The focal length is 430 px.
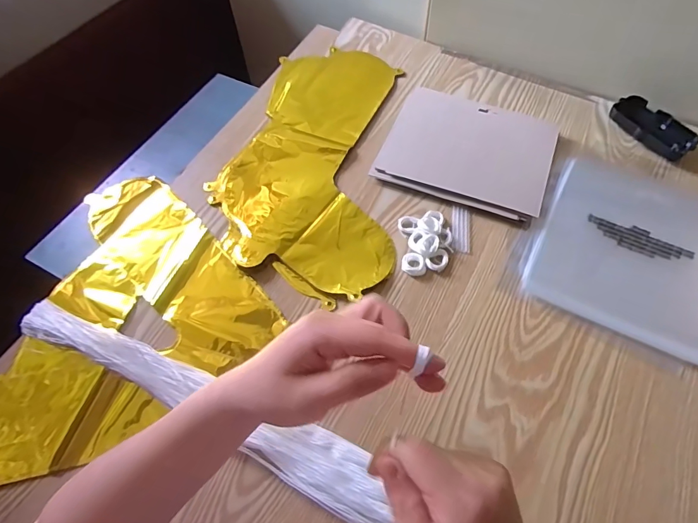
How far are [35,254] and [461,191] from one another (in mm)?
558

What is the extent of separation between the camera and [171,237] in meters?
0.536

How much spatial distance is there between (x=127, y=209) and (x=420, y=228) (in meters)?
0.390

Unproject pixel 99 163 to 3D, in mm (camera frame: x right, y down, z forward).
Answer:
(-556, -219, 963)

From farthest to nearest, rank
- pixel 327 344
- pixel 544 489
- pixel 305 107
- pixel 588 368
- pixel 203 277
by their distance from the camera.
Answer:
pixel 305 107, pixel 203 277, pixel 588 368, pixel 544 489, pixel 327 344

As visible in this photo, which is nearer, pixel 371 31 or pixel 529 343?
pixel 529 343

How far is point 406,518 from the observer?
21.6cm

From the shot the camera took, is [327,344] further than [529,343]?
No

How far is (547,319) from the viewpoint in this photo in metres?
0.469

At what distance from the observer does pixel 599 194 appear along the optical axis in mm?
534

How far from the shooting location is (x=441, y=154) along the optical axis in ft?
1.908

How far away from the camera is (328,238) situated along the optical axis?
52.8 centimetres

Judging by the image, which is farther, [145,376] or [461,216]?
[461,216]

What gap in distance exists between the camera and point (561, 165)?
55.7 cm

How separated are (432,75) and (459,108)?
3.97 inches

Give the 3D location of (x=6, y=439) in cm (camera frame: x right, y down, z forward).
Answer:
(-34.7, 18.0, 43.8)

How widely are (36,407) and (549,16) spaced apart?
2.638 ft

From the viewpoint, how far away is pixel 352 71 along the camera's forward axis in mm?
682

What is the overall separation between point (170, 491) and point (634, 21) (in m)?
0.749

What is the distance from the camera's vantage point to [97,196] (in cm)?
59.9

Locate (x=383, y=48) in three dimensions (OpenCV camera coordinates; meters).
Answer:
(0.057, -0.353, 0.714)

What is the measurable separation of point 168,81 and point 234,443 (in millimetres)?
1024

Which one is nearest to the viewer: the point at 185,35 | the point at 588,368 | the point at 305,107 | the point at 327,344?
the point at 327,344
